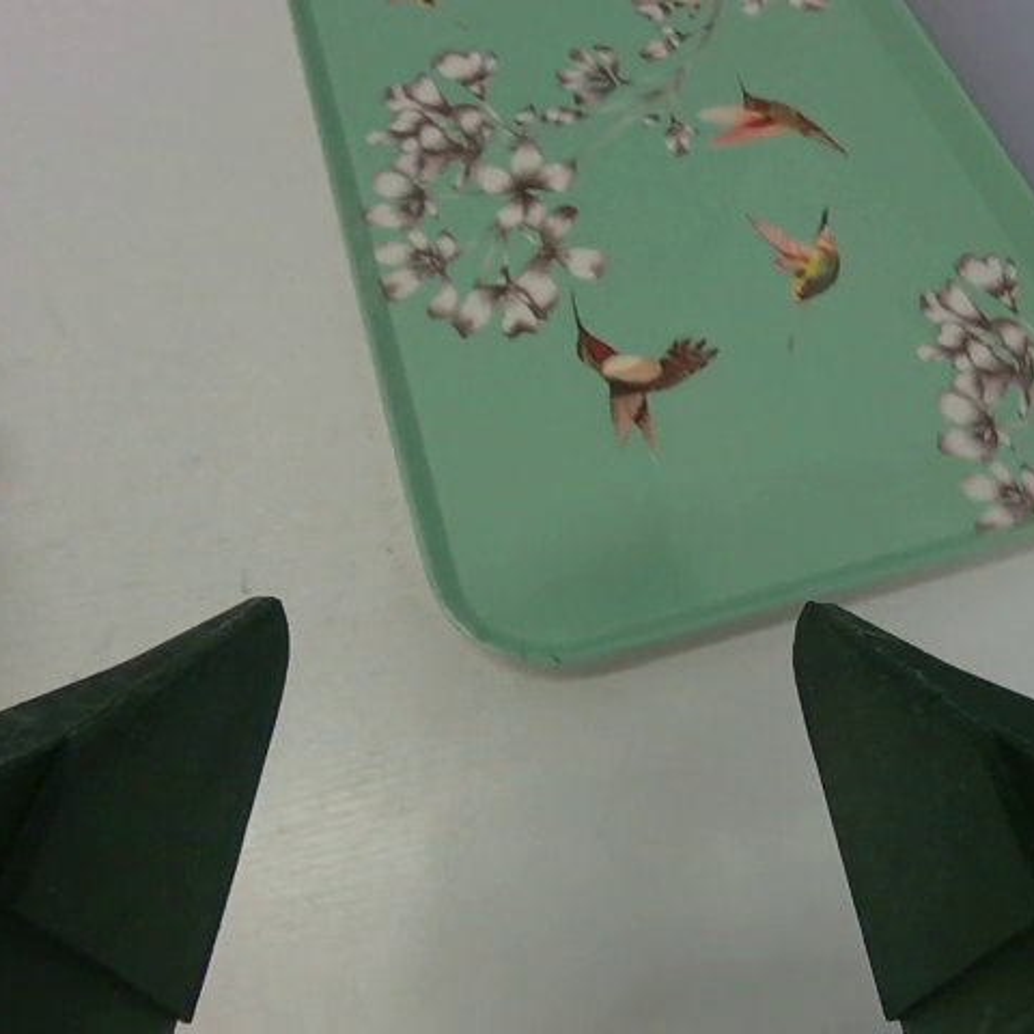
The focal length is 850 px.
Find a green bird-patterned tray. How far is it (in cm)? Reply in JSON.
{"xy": [737, 332], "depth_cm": 36.4}
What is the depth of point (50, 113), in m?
0.409
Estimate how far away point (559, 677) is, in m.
0.305
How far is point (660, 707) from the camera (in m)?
0.302
